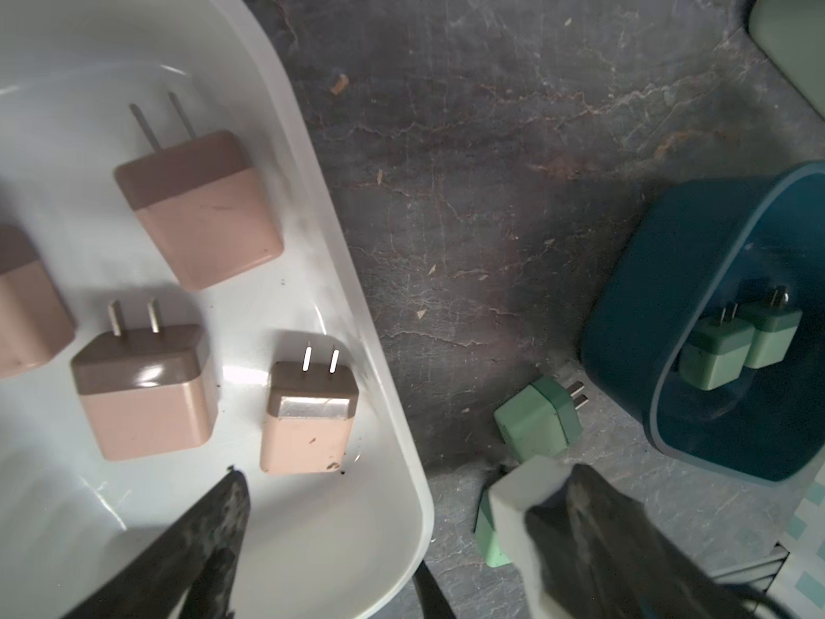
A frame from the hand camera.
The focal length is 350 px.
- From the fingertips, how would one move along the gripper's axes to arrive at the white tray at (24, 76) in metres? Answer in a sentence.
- In the end effector's own frame, reaching the white tray takes a move of 0.129 meters to the left, 0.099 meters up and 0.075 meters forward.
